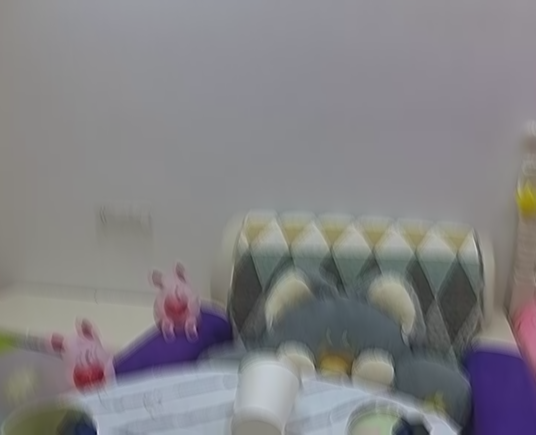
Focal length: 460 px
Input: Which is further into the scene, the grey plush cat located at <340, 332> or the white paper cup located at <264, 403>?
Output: the grey plush cat
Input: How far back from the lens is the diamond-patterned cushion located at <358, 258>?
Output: 116.1 cm
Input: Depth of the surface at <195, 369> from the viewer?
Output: 58.7 cm
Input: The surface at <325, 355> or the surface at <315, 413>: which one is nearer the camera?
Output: the surface at <315, 413>
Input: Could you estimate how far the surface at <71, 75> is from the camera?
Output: 152.5 cm
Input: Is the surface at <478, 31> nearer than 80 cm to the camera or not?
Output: nope
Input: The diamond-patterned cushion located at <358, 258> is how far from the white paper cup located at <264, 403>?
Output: 78.3 cm
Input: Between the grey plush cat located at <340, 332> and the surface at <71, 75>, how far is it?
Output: 130.2 cm
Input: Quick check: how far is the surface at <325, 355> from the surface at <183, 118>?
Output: 86.4 cm
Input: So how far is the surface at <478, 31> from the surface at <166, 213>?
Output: 113.0 cm
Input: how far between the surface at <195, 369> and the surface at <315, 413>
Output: 18.7 cm
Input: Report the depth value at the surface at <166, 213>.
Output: 149.9 cm
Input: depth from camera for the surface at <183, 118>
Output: 141.9 cm
